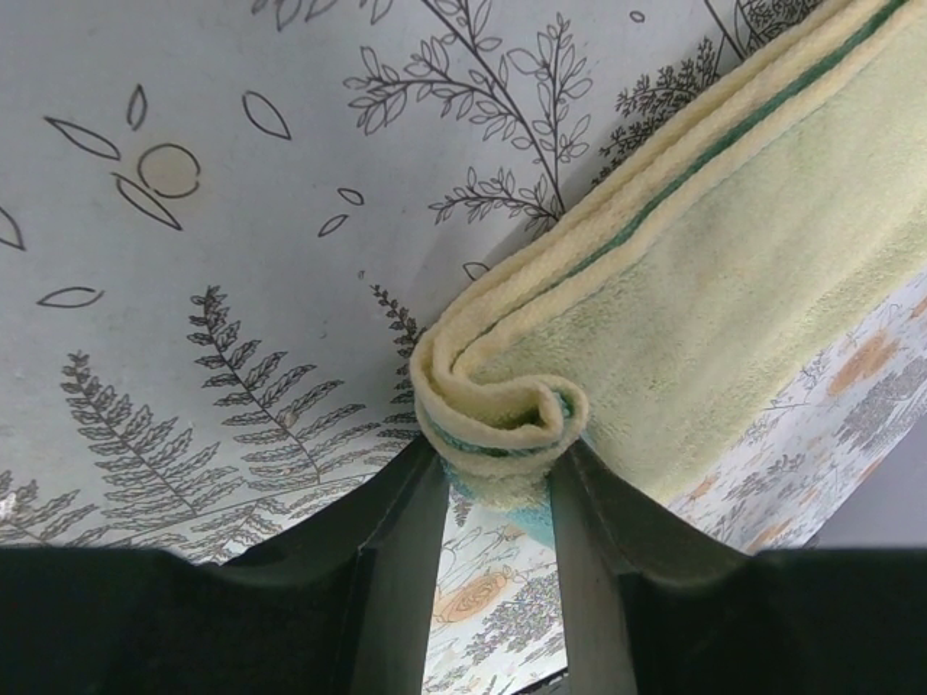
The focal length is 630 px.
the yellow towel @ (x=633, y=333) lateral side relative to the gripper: right
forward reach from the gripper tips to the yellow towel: 15mm
